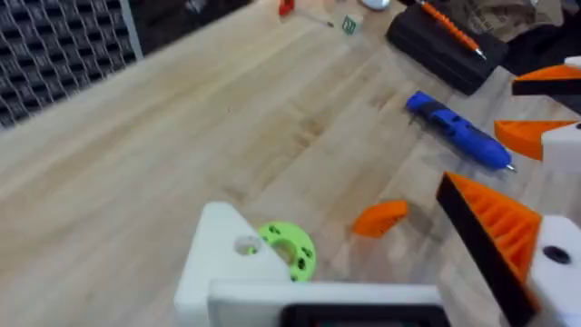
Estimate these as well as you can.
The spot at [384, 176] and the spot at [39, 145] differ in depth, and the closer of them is the spot at [39, 145].
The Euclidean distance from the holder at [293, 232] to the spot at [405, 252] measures 0.17 metres.
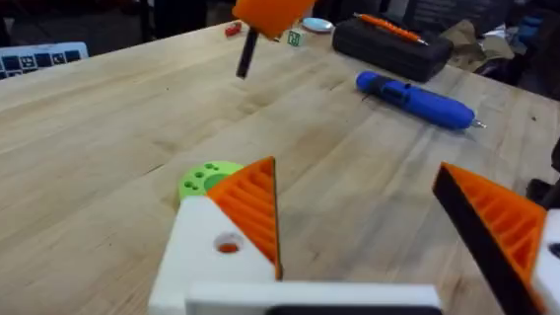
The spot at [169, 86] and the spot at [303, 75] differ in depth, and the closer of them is the spot at [169, 86].
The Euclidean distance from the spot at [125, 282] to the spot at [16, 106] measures 0.34 metres.
